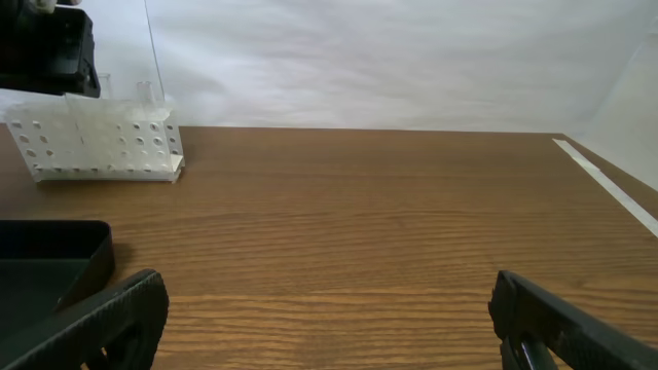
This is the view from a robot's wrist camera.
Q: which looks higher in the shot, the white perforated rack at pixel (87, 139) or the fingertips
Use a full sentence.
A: In the shot, the white perforated rack at pixel (87, 139) appears higher than the fingertips.
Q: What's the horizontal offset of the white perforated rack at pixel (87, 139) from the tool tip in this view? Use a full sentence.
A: Taken left-right from the claw, the white perforated rack is located 31.6 centimeters to the left.
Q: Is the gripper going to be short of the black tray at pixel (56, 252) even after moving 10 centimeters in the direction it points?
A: yep
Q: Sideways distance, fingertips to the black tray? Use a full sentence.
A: The horizontal offset in the image from the tool tip to the black tray is 26.5 centimeters to the left.
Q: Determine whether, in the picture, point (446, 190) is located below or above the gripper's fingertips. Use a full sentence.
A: Point (446, 190) appears above the gripper's fingertips in the picture.
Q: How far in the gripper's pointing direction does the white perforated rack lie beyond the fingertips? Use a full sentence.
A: The gripper's remaining advance to be level with the white perforated rack is 28.8 centimeters.
